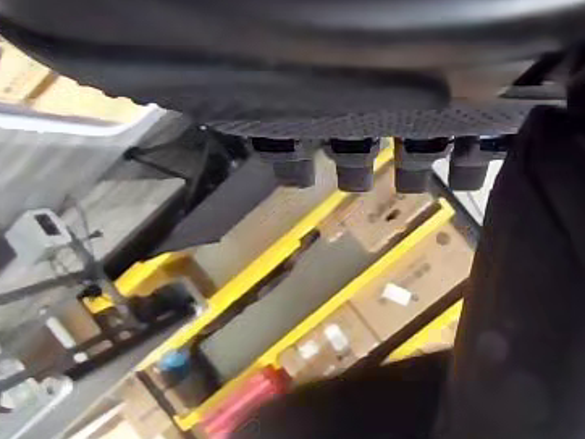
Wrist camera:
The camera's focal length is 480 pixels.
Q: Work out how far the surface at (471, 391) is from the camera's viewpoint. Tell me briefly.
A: The surface at (471, 391) is at a depth of 2.4 inches.
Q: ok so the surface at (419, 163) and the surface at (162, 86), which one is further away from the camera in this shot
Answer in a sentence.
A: In terms of distance to the camera, between the surface at (419, 163) and the surface at (162, 86) the larger belongs to the surface at (419, 163).
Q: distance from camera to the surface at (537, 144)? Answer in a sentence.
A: Looking through the camera, the surface at (537, 144) is about 2.0 inches away.
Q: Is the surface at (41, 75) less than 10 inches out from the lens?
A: no
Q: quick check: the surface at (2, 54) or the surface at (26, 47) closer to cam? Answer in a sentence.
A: In this photo, of the surface at (2, 54) and the surface at (26, 47), the one closer to the camera is the surface at (26, 47).
